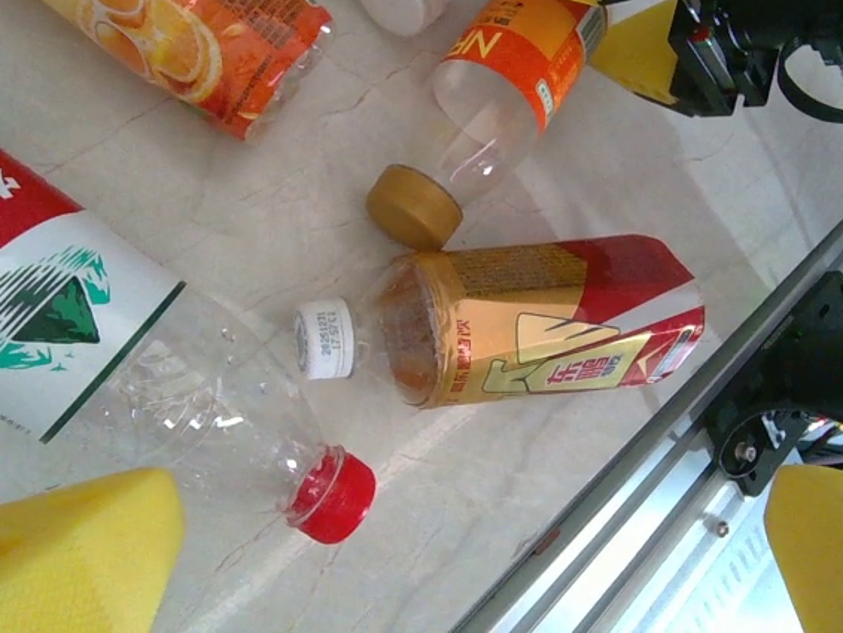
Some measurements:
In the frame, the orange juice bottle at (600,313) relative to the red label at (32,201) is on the right.
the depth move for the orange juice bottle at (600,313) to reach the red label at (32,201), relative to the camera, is closer
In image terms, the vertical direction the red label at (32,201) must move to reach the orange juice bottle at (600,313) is down.
